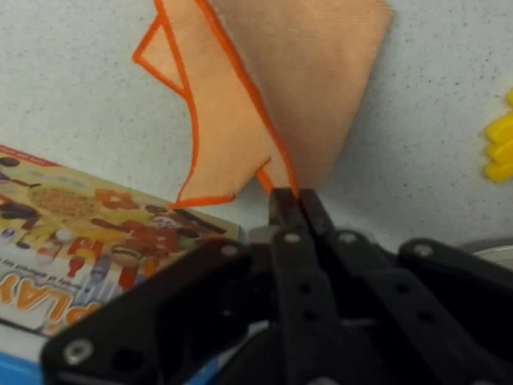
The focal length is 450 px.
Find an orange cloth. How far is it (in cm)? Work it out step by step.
Pixel: (260, 45)
Edges: (150, 73), (369, 73)
Span in pixels = 369 - 150 = 219 px
Physical span ≈ 14.6 cm
Depth = focal length * physical span / span in pixels = 450 * 14.6 / 219 = 30.0 cm
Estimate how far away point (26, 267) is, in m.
0.278
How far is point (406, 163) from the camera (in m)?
0.330
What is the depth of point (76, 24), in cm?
32.6
